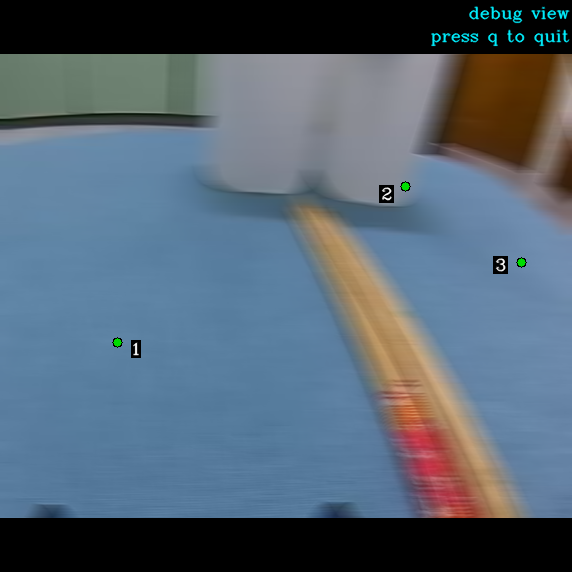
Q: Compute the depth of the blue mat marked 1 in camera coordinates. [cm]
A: 17.0
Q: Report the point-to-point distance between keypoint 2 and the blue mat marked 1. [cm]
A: 22.6
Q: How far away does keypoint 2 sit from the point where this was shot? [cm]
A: 31.5
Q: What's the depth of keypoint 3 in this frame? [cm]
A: 30.6
